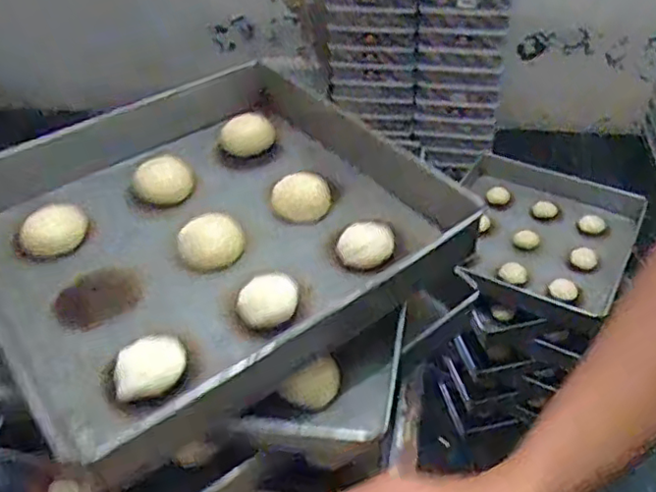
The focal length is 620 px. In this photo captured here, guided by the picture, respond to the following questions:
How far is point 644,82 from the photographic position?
7.534ft

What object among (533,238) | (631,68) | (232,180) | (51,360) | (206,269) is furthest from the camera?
(631,68)

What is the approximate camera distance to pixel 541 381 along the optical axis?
1406mm

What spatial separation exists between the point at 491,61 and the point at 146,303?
1868mm

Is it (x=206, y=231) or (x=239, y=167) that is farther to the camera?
(x=239, y=167)

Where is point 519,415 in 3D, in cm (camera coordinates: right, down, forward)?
(45.8, 40.6, 146.7)

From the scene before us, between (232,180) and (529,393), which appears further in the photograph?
(529,393)

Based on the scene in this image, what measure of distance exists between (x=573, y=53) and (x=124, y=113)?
2.012 m

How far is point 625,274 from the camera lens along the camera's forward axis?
51.23 inches

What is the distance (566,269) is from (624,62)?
4.534ft

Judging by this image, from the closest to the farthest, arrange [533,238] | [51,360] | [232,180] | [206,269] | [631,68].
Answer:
[51,360] → [206,269] → [232,180] → [533,238] → [631,68]

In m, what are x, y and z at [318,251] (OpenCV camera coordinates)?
(-0.010, 0.006, 0.689)

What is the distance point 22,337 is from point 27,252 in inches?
3.59

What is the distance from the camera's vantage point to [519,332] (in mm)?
1310

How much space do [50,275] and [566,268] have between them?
3.525ft

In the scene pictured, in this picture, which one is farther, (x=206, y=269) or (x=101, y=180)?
(x=101, y=180)

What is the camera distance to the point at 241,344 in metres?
0.564

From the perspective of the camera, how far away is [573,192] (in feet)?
4.905

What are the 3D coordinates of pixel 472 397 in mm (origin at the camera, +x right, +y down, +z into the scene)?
(328, 343, 1399)

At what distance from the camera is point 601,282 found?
1.335 m

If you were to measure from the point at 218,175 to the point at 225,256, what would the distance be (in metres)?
0.146

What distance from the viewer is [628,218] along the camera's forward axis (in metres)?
1.455

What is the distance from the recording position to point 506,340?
1.312 m
